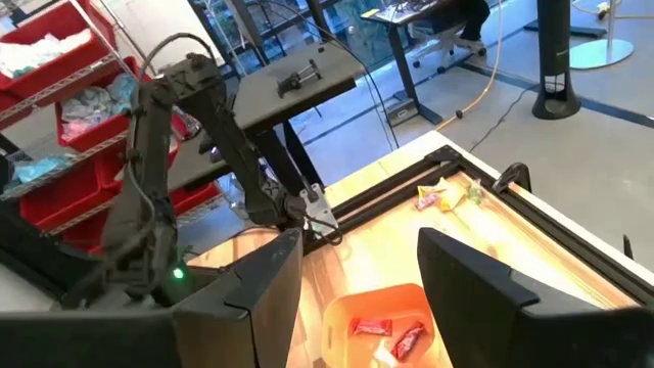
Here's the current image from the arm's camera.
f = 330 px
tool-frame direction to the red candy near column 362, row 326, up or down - down
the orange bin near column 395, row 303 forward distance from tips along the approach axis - 11.8 in
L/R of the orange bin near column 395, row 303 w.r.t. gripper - right
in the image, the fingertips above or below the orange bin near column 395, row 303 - above
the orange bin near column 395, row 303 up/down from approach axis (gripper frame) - 11.1 in down
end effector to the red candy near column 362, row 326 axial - 11.7 in
